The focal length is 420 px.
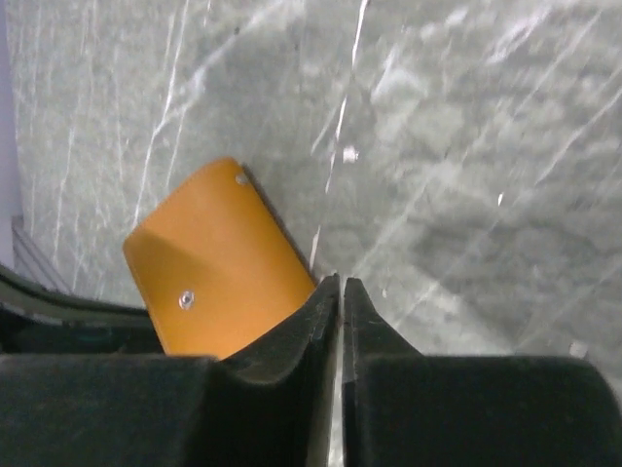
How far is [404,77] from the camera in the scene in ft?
0.505

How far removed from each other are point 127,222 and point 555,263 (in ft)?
1.052

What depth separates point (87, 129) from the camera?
0.384 metres

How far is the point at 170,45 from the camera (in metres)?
0.266

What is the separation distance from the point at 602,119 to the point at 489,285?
6.3cm

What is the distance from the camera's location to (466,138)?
140 mm

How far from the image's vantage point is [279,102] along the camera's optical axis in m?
0.204

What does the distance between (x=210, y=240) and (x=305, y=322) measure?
4.89 inches

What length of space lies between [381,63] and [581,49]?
0.232ft

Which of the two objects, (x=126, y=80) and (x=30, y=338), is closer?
(x=30, y=338)

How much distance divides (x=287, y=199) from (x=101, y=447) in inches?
7.21

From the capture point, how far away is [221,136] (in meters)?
0.243

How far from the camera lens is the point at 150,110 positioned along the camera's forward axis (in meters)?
0.297

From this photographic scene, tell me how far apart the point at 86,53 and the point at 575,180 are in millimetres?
377

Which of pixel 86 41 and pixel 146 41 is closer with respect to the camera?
pixel 146 41

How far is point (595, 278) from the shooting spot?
0.117 meters

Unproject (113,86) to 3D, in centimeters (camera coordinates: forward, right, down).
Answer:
(33.2, -14.7, -11.0)

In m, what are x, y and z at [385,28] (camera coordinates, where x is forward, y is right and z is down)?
(0.156, 0.028, -0.077)

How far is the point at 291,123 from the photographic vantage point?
20.1cm

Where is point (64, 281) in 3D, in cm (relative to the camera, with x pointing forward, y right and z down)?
(50.7, -27.5, 5.4)

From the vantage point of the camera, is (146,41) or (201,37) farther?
(146,41)

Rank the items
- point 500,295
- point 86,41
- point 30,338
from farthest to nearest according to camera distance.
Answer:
1. point 86,41
2. point 30,338
3. point 500,295

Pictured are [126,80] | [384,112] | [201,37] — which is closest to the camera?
[384,112]
